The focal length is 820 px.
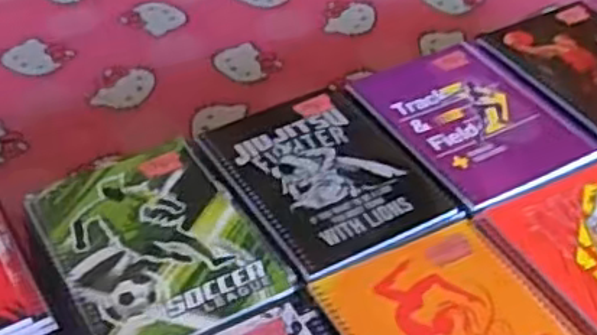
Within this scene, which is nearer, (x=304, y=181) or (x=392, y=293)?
(x=392, y=293)

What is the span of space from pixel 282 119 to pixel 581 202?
0.28 metres

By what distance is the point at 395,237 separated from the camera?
2.247 ft

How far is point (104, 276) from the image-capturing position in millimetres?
639

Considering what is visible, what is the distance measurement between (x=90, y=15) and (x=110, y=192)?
49.7 centimetres

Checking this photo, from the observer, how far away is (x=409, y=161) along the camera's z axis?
0.75m

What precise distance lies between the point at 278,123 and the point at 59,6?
1.681ft

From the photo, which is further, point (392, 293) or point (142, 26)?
point (142, 26)

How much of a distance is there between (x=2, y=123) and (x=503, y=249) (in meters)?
0.60

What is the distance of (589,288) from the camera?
65.0 cm

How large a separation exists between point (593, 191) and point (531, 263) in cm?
11.4

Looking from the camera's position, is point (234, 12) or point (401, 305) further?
point (234, 12)

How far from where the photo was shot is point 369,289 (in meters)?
0.63

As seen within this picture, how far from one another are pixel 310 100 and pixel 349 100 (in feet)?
0.13

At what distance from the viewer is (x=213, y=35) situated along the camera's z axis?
3.623 feet

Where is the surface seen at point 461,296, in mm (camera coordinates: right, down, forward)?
(127, 100, 635)

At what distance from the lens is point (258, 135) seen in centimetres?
77.6

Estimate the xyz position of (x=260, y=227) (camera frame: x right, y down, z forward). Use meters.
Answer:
(-0.032, 0.050, 0.687)

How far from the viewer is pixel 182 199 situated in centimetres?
70.6

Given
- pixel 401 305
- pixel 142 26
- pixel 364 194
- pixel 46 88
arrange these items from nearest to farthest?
pixel 401 305 < pixel 364 194 < pixel 46 88 < pixel 142 26

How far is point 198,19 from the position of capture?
112.8 centimetres

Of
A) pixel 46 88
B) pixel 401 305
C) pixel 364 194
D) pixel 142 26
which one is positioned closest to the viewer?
pixel 401 305

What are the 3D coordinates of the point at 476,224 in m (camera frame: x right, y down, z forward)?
(0.150, 0.048, 0.692)
